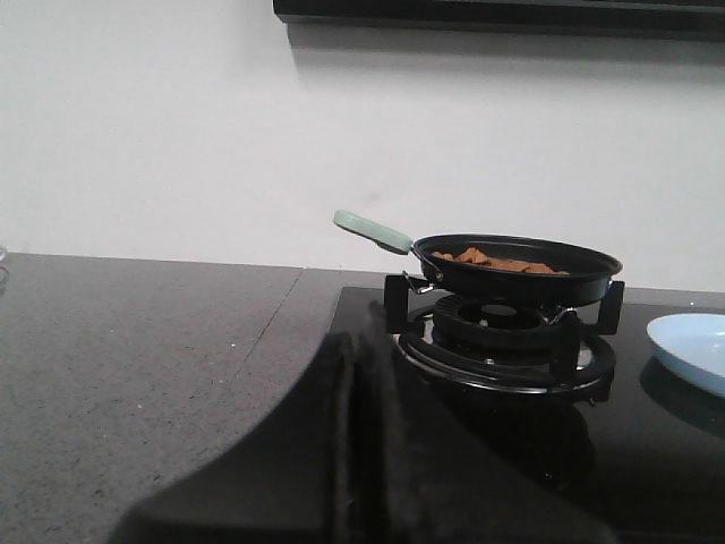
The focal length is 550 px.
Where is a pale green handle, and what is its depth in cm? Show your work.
Position in the image: (389, 238)
Opposite edges: (335, 213), (409, 249)
Apparent span = sqrt((409 - 335)^2 + (249 - 213)^2) = 82 px
Real span: about 6.2 cm
Depth = focal length * real span / apparent span = 550 * 6.2 / 82 = 41.6 cm
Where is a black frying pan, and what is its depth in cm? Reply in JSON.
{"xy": [580, 288], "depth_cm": 39.5}
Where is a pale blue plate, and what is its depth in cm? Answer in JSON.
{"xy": [688, 340], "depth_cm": 49.0}
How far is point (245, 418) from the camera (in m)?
0.359
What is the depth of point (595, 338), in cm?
49.3
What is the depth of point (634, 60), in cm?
68.6
